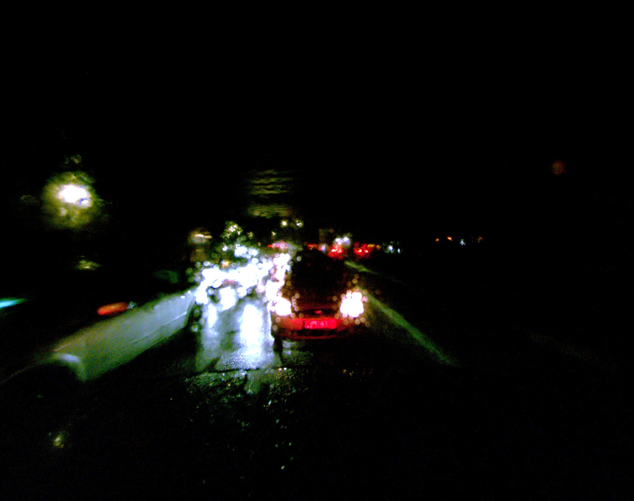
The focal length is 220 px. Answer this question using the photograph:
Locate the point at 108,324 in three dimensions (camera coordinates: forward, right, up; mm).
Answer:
(2404, -2263, -768)

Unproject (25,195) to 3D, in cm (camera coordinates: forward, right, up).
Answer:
(909, -1197, 235)

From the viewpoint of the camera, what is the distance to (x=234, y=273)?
8225mm

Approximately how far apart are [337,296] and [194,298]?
9.14ft

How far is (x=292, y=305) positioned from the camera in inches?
144

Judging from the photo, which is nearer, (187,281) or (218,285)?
(187,281)

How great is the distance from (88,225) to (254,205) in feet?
29.6

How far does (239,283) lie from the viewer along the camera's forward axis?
8.22 m

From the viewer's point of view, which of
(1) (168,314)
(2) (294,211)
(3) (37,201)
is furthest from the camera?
(2) (294,211)

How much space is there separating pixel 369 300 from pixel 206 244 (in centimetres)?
2251

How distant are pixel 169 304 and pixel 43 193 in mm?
11895

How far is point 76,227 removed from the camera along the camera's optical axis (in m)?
11.1

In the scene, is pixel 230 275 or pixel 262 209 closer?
pixel 230 275

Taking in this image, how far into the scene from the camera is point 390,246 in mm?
62161

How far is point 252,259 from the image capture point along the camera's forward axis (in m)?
9.87

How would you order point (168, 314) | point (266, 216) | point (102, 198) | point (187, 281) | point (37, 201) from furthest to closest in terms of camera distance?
point (266, 216) → point (102, 198) → point (37, 201) → point (187, 281) → point (168, 314)

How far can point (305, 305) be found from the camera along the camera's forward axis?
3.64 meters

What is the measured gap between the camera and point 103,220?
12.5 meters

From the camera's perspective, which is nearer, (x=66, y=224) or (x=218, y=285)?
(x=218, y=285)

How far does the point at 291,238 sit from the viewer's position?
226 feet

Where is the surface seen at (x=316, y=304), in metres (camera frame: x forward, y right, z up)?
(3.70, -0.03, -0.85)

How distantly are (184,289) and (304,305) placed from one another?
2430 mm

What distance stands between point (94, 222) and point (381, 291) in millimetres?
15213
